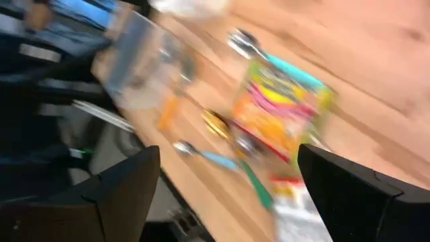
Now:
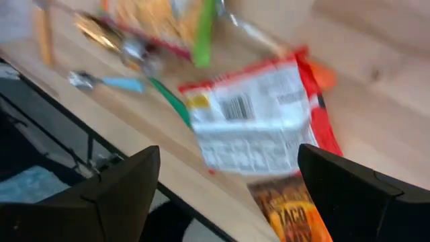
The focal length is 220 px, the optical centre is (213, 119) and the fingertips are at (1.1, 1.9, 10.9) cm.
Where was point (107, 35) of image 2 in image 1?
[223, 129]
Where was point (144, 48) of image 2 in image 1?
[253, 145]
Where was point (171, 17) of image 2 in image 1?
[285, 138]
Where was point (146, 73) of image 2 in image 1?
[245, 159]
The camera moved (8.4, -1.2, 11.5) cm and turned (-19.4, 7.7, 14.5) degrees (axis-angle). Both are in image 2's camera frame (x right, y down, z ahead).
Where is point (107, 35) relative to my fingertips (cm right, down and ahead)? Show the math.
Same point in image 1: (223, 129)
Lens distortion: small
Corrected for the turn = (223, 129) rotated by (19.4, -7.7, -14.5) degrees = (186, 54)
Disparity in x = 186 − 107 = 79 px
Pixels from centre = 186 − 213 = -27 px
Depth = (focal length × move right − pixels from centre × move ahead) / disparity = (220 × 8.4 − (-27) × 11.5) / 79 = (1848 − (-310.5)) / 79 = 2158.5 / 79 = 27.3 cm
Right of the camera ≈ -13.4 cm
Down from the camera ≈ -10.5 cm
From the fingertips = (right, down, depth) − fingertips = (-13.4, -10.5, 27.3) − (1.1, 1.9, 10.9) = (-14.5, -12.4, 16.4) cm
Between the fingers? no
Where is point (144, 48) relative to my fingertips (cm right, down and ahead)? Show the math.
Same point in image 1: (253, 145)
Lens distortion: small
Corrected for the turn = (253, 145) rotated by (19.4, -7.7, -14.5) degrees = (219, 63)
Disparity in x = 219 − 144 = 75 px
Pixels from centre = 219 − 213 = 6 px
Depth = (focal length × move right − pixels from centre × move ahead) / disparity = (220 × 8.4 − 6 × 11.5) / 75 = (1848 − 69) / 75 = 1779 / 75 = 23.7 cm
Right of the camera = (x − centre x) × depth / focal length = (144 − 213) × 23.7 / 220 = -7.4 cm
Down from the camera = (y − centre y) × depth / focal length = (48 − 119) × 23.7 / 220 = -7.6 cm
From the fingertips = (right, down, depth) − fingertips = (-7.4, -7.6, 23.7) − (1.1, 1.9, 10.9) = (-8.5, -9.5, 12.8) cm
Between the fingers? no
